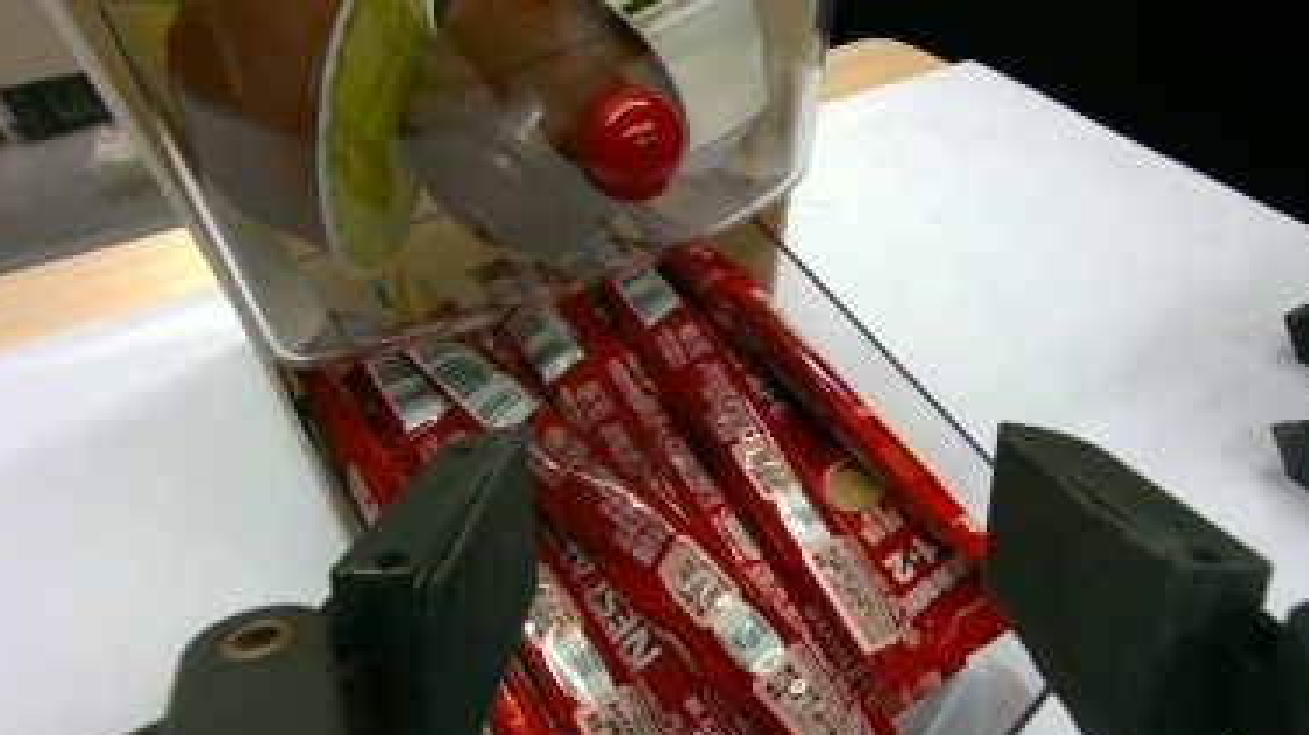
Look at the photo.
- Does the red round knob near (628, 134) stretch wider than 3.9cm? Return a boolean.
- false
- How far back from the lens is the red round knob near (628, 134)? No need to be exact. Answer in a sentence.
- The camera depth at the red round knob near (628, 134) is 11cm.
